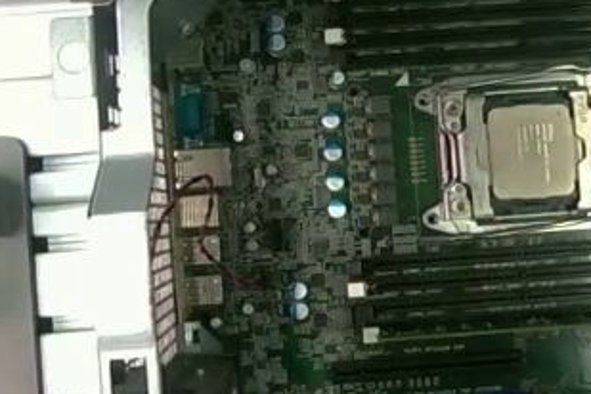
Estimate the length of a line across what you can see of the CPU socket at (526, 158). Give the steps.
Physical size ≈ 7.0 cm
Opposite edges: (520, 77), (531, 226)
Apparent size = √((531 − 520)² + (226 − 77)²) = 149 px
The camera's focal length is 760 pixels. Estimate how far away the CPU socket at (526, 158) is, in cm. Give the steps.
Distance from the camera = focal length × physical size / apparent size = 760 × 7.0 / 149 = 35.7 cm
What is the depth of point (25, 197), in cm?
36.9
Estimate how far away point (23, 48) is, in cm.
37.6
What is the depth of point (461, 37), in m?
0.359
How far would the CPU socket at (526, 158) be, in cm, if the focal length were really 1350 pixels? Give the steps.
Distance from the camera = focal length × physical size / apparent size = 1350 × 7.0 / 149 = 63.4 cm
